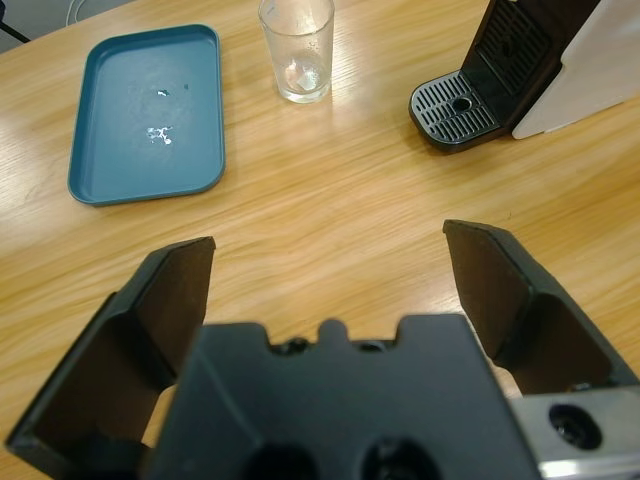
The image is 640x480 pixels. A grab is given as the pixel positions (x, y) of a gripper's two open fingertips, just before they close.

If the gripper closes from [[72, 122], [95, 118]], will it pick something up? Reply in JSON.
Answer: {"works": true}

